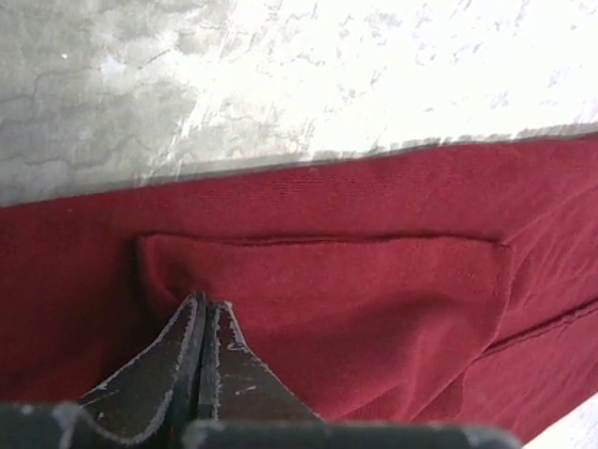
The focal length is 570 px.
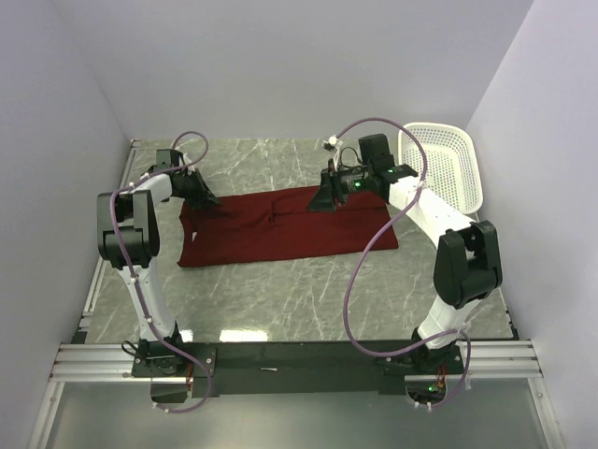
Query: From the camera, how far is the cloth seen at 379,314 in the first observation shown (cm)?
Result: 21.2 centimetres
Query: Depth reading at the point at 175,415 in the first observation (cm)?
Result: 7.5 centimetres
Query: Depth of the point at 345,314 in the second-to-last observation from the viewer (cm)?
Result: 20.2 centimetres
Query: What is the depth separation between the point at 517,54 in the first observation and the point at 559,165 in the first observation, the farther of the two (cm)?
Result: 4.1 centimetres
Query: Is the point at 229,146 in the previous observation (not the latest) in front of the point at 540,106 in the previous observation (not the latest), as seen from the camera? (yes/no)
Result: yes
